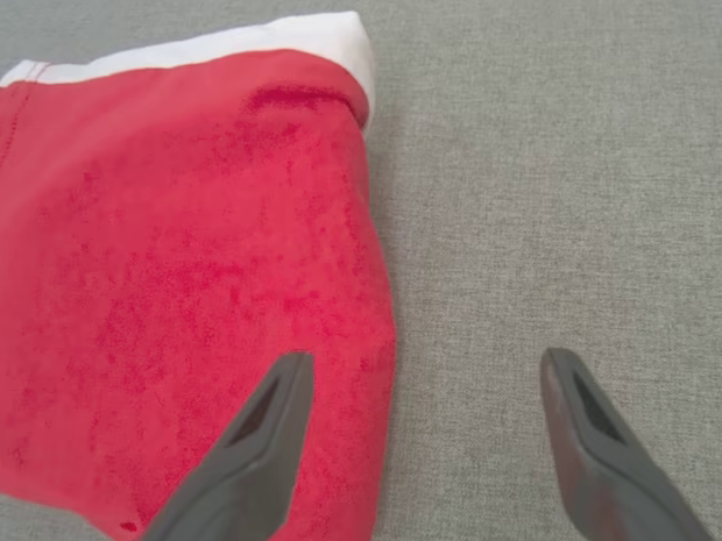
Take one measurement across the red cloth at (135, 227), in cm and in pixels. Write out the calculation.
True span ≈ 16.5 cm
Opposite edges: (99, 529), (157, 47)
Span in the image = sqrt((157 - 99)^2 + (529 - 47)^2) = 485 px
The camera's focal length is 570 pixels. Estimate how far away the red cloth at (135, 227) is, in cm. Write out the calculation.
Depth = focal length * true span / span in the image = 570 * 16.5 / 485 = 19.4 cm
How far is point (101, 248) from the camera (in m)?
0.180
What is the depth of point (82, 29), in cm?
30.7
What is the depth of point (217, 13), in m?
0.296
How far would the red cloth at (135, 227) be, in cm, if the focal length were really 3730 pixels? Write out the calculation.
Depth = focal length * true span / span in the image = 3730 * 16.5 / 485 = 126.9 cm
